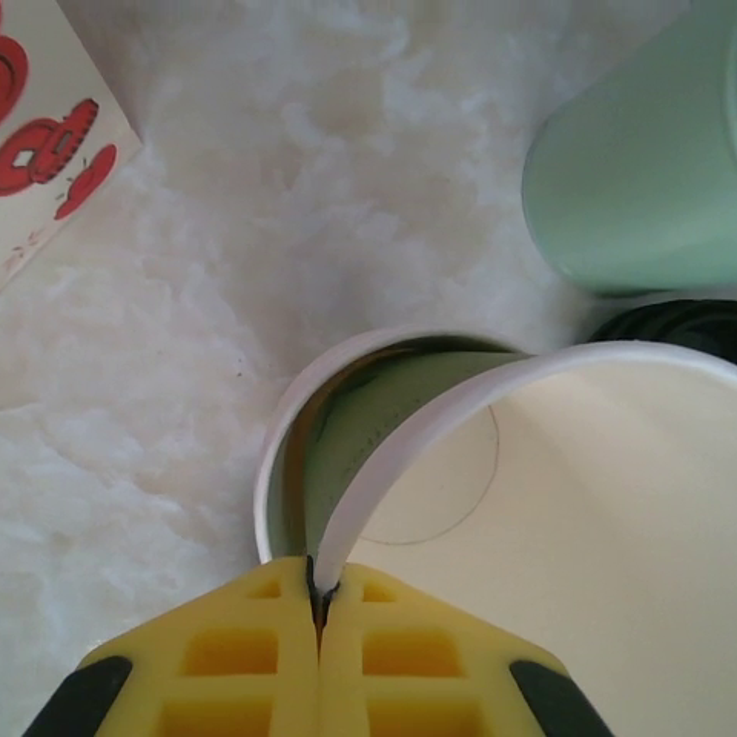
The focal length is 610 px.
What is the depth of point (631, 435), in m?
0.120
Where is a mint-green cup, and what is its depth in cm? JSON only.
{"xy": [673, 177], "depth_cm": 19.3}
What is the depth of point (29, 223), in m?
0.247
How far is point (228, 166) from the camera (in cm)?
28.7
